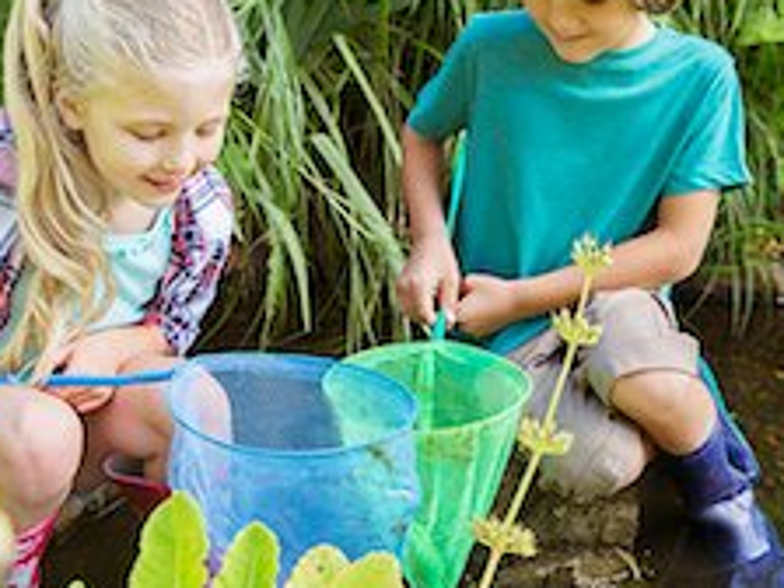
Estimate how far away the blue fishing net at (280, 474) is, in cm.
161.8
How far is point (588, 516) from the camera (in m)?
2.113
